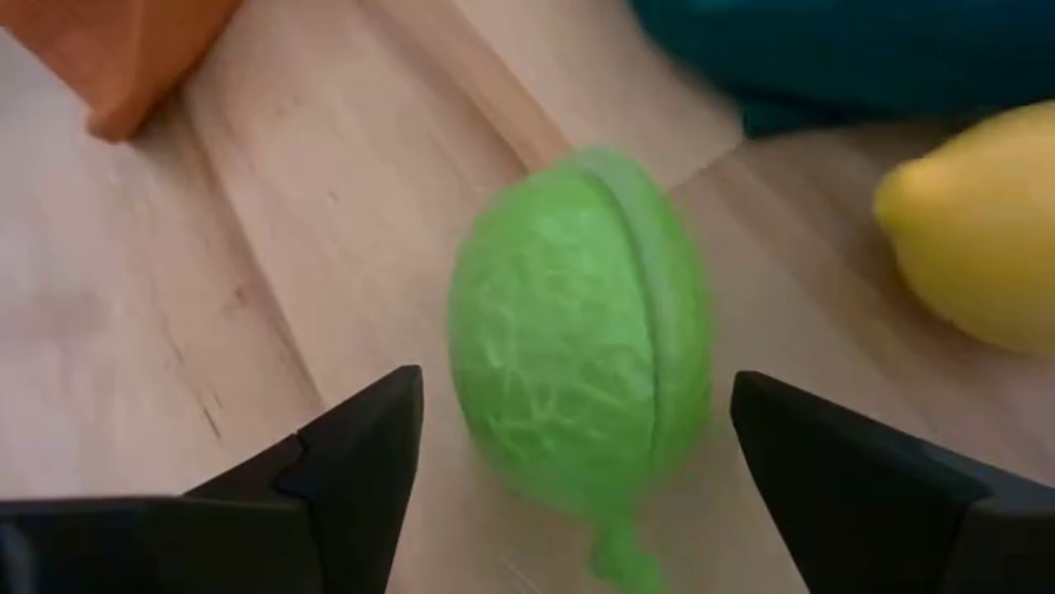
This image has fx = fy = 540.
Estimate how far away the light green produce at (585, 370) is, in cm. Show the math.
Real size ≈ 4.7 cm
Endpoints: (452, 370), (709, 370)
Apparent size = 709 - 452 = 257 px
Distance = focal length · real size / apparent size = 540 · 4.7 / 257 = 9.9 cm
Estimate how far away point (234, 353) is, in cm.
15.2
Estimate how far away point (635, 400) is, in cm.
9.0
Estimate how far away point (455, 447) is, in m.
0.130
